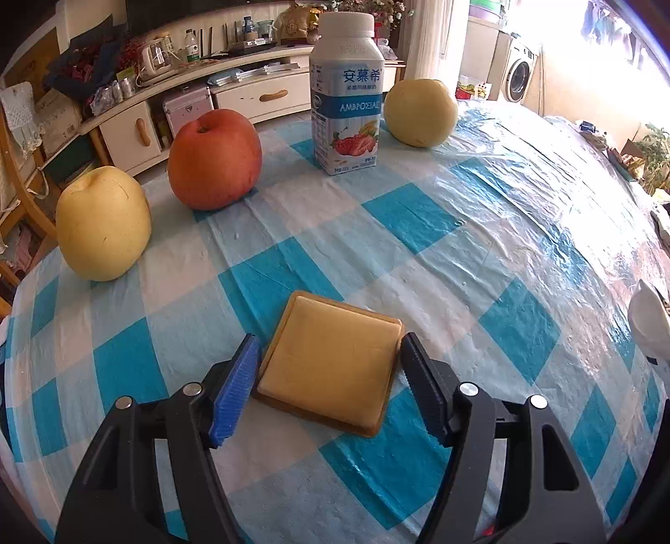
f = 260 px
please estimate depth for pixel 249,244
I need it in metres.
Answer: The depth is 0.161 metres.
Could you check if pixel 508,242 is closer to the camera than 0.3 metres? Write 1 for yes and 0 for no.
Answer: 1
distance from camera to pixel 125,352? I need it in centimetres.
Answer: 11.5 centimetres from the camera.
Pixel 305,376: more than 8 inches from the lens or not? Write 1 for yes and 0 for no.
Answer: 0
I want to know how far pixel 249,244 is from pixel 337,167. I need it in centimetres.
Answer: roughly 9.7 centimetres
